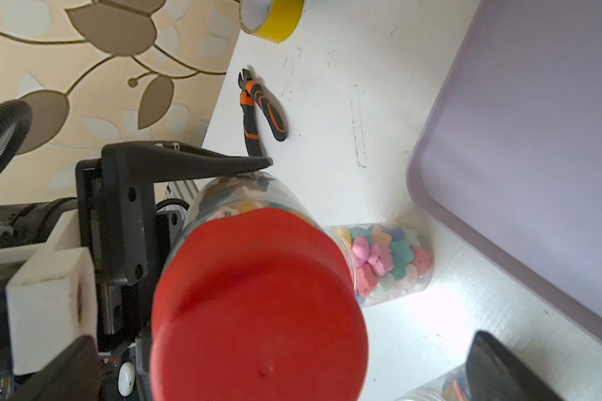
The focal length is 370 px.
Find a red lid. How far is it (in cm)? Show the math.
Pixel: (258, 366)
Edge pixels: (150, 366), (362, 315)
Apparent span = √((362 - 150)² + (366 - 315)²) = 218 px
Physical span ≈ 5.9 cm
Distance = focal length × physical span / apparent span = 370 × 5.9 / 218 = 10.0 cm
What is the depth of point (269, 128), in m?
0.547
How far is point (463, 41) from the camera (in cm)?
32.1
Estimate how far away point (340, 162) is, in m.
0.433
